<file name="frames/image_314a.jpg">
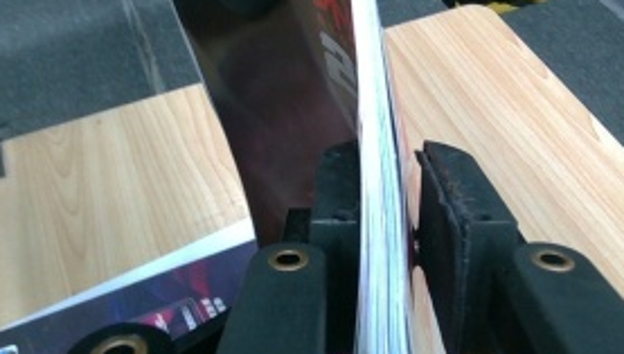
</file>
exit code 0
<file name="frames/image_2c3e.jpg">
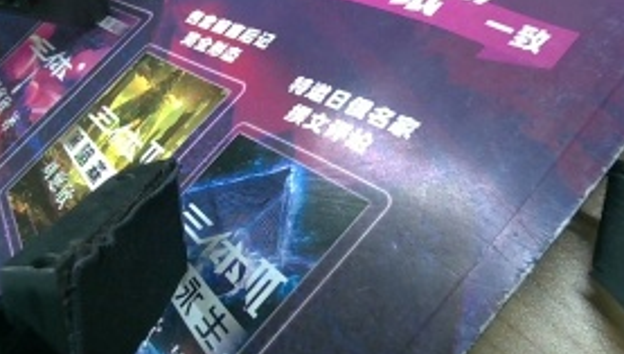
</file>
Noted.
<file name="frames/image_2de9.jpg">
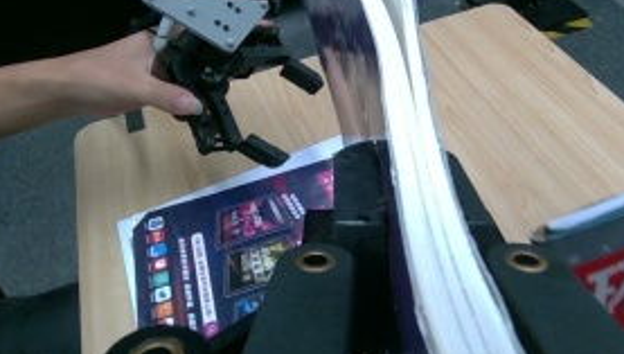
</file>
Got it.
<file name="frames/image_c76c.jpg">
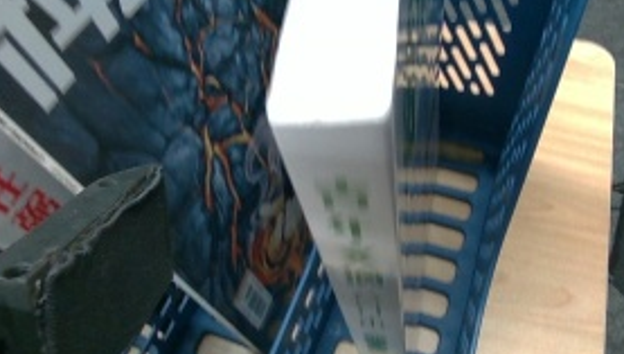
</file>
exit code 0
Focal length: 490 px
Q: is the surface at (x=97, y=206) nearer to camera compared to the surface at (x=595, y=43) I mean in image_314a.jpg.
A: Yes
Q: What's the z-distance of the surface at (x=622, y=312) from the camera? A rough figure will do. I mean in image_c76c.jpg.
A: Roughly 3 feet
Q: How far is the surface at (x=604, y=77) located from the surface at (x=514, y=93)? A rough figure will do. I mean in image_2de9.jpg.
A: Roughly 4 feet
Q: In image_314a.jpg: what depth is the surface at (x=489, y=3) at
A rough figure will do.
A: Roughly 5 feet
